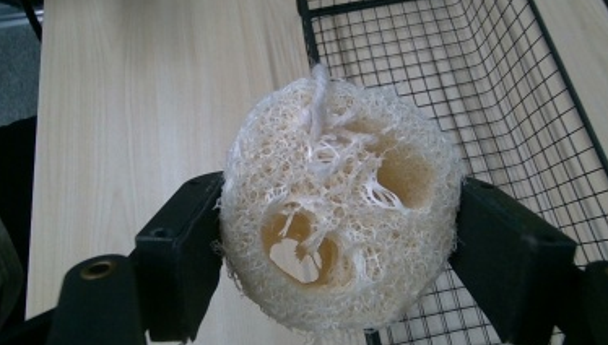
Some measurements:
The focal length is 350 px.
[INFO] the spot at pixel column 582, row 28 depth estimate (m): 0.308
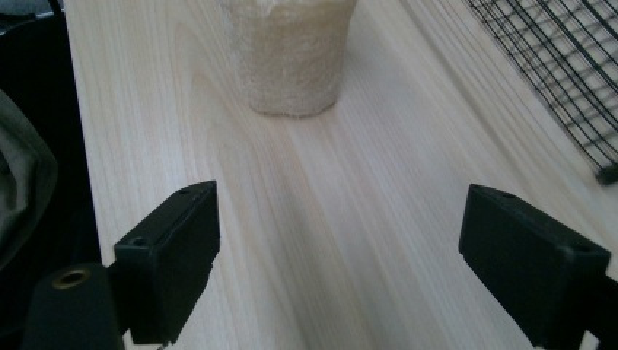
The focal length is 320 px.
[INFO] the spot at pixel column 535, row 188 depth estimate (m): 0.160
